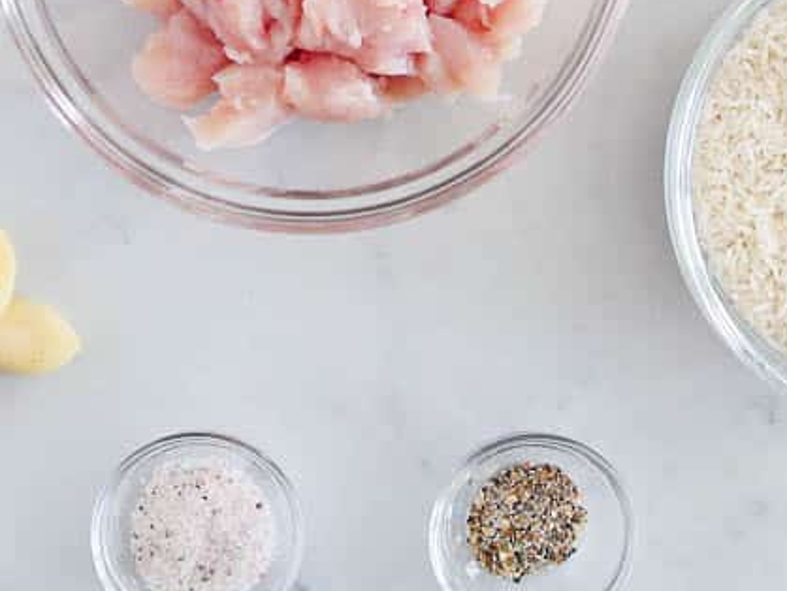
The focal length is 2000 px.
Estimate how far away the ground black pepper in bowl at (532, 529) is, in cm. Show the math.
Opposite edges: (464, 521), (587, 521)
True span: about 3.4 cm
Span in pixels = 587 - 464 = 123 px
Distance from the camera = focal length * true span / span in pixels = 2000 * 3.4 / 123 = 55.3 cm
